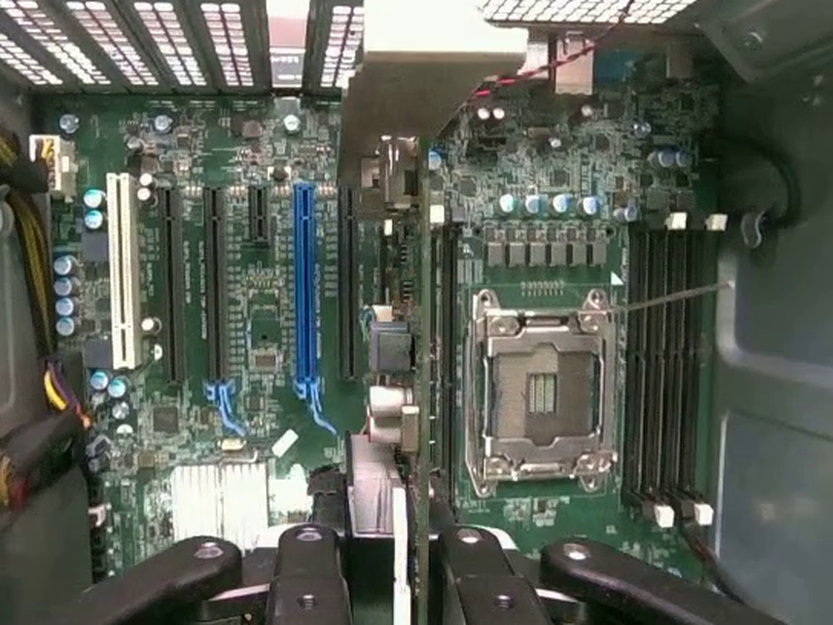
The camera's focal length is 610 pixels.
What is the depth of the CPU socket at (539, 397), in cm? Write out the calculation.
Actual size ≈ 8.3 cm
Endpoints: (539, 310), (539, 478)
Size in pixels = 478 - 310 = 168 px
Distance from the camera = focal length * actual size / size in pixels = 610 * 8.3 / 168 = 30.1 cm
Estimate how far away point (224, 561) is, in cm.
9.8
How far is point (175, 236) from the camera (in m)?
0.275
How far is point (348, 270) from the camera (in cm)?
28.3
